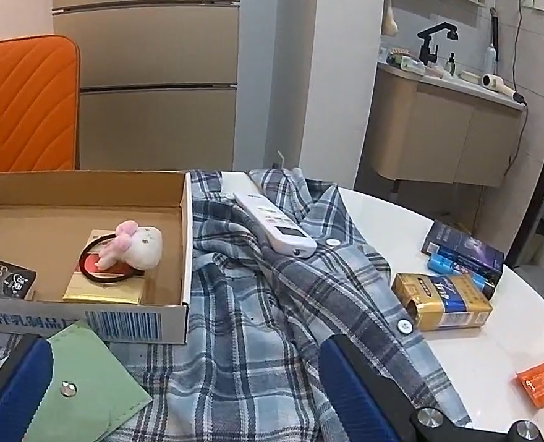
What depth does the camera see the blue plaid shirt located at column 236, row 436 at? Tell me briefly. -> About 179 mm from the camera.
The pink plush located at column 134, row 244: less than 100 mm from camera? -> No.
the cardboard box located at column 63, row 318 or the orange chair located at column 10, row 102 nearer to camera
Tell me briefly. -> Going with the cardboard box.
For the log: distance between the cardboard box located at column 63, row 318 and the spot at pixel column 154, row 104? Tell me briefly. -> It's about 915 mm.
At what distance from the camera does the white remote located at column 273, row 225 appear? Tell me briefly. -> I'd estimate 332 mm.
Is the gap between the camera and the green pouch located at column 75, row 411 smaller than 79 mm? -> No.
Could you work out the distance between the blue plaid shirt located at column 236, row 436 and the pink plush located at column 134, row 244? Tell me briefly. -> About 145 mm, straight-line.
Depth of the spot at pixel column 154, row 104 from the viewer? Tell me briefly. -> Roughly 1011 mm from the viewpoint.
